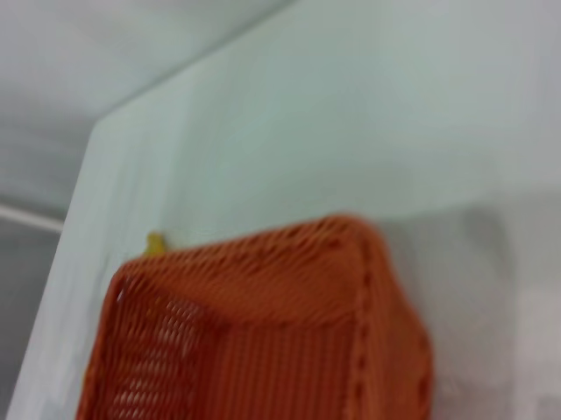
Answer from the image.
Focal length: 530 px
[request] Distance of the basket @ x=264, y=332 from the lens?
A. 387 millimetres B. 259 millimetres C. 117 millimetres D. 174 millimetres
[reply] A
[request] Depth estimate for point x=507, y=401, please.
A. 128 millimetres B. 34 millimetres C. 66 millimetres D. 248 millimetres
[reply] D
[request] Checking: how far is point x=428, y=155 from my camera right now?
A. 326 millimetres B. 1250 millimetres C. 166 millimetres D. 638 millimetres
[reply] A
[request] I'm trying to tell which is farther from the camera, point x=142, y=250 or point x=132, y=67.
A. point x=132, y=67 B. point x=142, y=250
[reply] A
